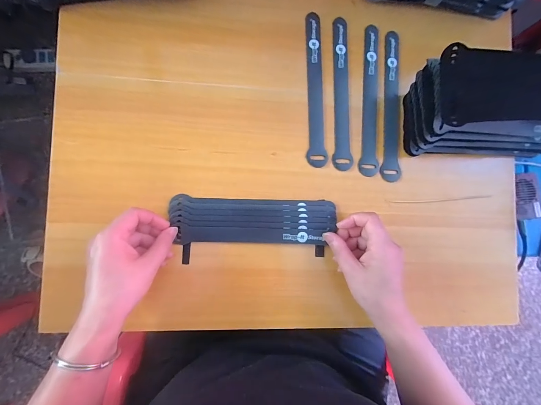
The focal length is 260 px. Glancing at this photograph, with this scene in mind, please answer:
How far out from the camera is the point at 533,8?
0.946 metres

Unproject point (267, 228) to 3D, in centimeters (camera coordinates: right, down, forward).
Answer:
(-0.3, 3.3, 32.2)

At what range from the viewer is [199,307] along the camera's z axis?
312mm

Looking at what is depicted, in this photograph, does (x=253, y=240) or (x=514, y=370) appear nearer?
(x=253, y=240)

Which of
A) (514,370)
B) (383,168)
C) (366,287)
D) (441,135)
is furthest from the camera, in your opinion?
(514,370)

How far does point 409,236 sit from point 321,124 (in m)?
0.193

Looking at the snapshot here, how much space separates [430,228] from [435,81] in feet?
0.614

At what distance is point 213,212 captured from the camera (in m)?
0.318

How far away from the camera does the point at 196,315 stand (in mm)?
310

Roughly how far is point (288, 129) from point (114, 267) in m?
0.250

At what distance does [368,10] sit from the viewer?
14.77 inches

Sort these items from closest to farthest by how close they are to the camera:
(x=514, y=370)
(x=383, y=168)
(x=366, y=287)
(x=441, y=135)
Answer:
(x=366, y=287) < (x=441, y=135) < (x=383, y=168) < (x=514, y=370)

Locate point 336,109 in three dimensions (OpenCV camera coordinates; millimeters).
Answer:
(89, -124, 350)

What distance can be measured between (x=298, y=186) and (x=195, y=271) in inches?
6.43

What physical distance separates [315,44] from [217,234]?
285 mm

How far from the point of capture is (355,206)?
1.123 feet

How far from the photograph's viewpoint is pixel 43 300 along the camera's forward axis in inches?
11.67

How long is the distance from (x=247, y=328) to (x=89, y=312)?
16.6 centimetres

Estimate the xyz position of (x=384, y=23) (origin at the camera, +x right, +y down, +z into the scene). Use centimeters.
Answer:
(16.3, -25.7, 37.6)

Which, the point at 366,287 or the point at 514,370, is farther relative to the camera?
the point at 514,370

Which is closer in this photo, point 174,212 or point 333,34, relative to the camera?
point 174,212

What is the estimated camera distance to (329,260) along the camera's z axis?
1.070 ft

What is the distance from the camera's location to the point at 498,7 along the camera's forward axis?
39.5 cm
